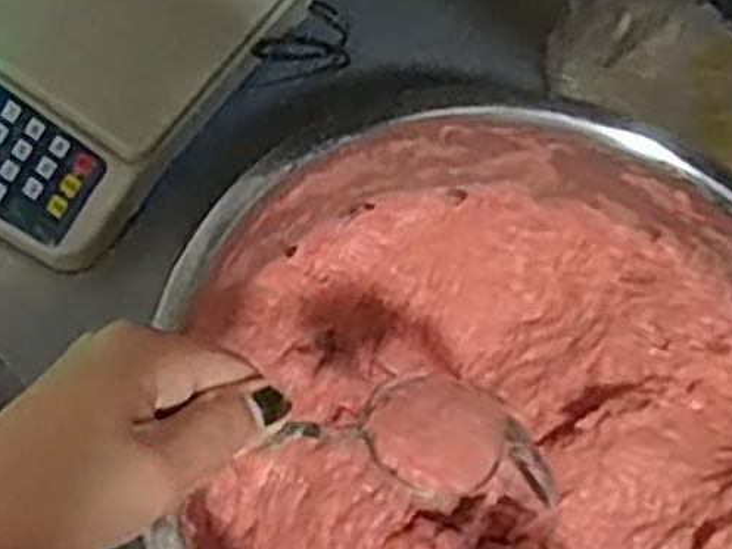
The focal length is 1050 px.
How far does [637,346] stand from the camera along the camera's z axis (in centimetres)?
50.3

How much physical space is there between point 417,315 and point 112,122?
17.2cm

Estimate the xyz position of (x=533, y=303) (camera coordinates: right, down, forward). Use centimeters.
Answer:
(7.3, 1.2, 52.5)

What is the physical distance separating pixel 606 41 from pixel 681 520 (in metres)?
0.229

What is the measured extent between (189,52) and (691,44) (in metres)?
0.242

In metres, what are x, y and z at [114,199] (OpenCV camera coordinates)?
(-0.124, -0.037, 0.503)

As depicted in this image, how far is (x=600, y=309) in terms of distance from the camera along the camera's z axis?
50.9cm

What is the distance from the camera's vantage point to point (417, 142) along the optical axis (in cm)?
46.9

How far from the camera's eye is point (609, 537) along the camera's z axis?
48.0 cm

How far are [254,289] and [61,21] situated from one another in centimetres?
17.1

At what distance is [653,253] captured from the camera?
0.510 metres

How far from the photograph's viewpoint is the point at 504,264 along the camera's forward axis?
52.6cm

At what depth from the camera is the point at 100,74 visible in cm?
50.4

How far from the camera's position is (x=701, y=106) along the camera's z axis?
0.561 metres

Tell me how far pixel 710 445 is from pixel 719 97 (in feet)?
0.566

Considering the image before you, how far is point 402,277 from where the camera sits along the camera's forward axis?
506 millimetres

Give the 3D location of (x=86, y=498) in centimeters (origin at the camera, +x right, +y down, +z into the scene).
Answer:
(-7.8, 6.2, 28.8)

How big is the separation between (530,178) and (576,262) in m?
0.046
